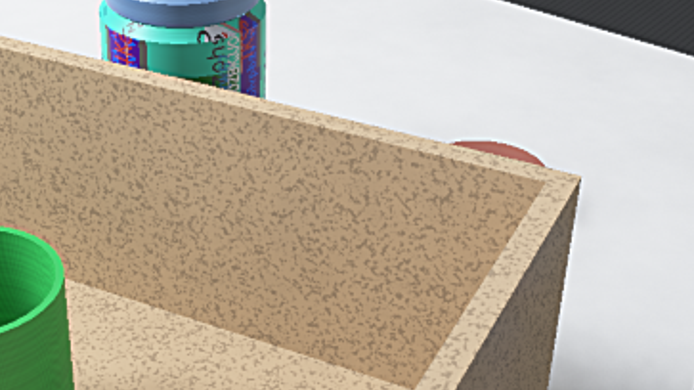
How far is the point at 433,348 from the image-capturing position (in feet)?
1.819

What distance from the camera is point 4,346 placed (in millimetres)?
456

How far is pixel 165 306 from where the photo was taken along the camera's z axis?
609 mm

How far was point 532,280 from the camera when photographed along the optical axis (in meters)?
0.460

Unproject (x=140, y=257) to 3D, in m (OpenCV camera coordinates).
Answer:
(-0.095, 0.028, 0.600)

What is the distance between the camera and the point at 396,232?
1.750 ft

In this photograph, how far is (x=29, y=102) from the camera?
0.583m

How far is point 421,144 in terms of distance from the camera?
0.515 m

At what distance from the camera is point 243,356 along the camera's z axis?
0.584 metres

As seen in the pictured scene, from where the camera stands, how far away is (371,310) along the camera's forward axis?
55.8cm
